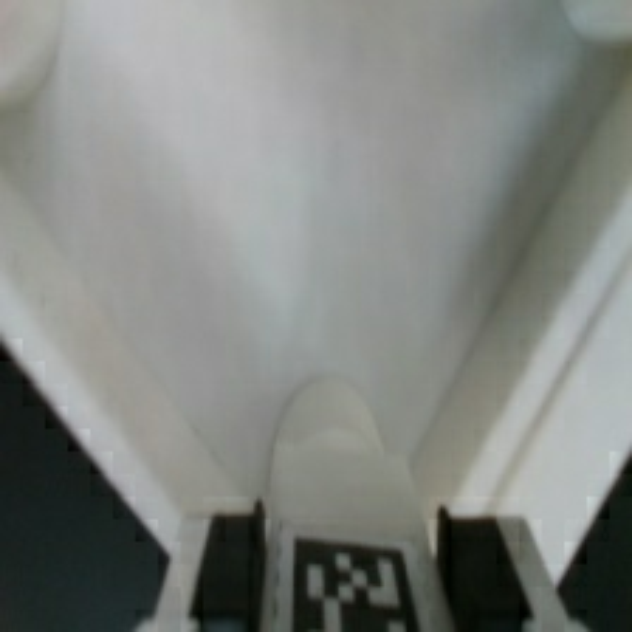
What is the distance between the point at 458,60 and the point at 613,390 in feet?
0.201

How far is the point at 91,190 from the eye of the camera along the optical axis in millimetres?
123

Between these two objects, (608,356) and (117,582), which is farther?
(117,582)

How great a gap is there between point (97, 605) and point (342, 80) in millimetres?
115

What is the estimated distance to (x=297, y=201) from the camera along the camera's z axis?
0.126 m

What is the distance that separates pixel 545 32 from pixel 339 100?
5.8 centimetres

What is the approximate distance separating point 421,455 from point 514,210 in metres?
0.048

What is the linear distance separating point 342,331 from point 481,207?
4.4 cm

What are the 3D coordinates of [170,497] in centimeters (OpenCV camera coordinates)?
(-3.6, 2.5, 10.8)

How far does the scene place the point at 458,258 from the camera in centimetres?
13.0

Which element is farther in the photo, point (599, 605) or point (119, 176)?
point (599, 605)

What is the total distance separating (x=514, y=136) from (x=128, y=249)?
110mm

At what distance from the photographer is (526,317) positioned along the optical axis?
0.380ft

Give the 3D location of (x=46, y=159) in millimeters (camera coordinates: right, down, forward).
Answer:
(-74, -23, 122)

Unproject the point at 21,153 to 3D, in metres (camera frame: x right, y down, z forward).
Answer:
(-0.081, -0.024, 0.121)

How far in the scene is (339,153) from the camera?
12.5cm

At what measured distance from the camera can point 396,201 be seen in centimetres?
12.7

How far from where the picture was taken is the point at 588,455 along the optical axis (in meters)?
0.107

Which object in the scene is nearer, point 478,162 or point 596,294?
point 596,294

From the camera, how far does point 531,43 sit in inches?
4.88

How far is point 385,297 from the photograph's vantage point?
0.130m
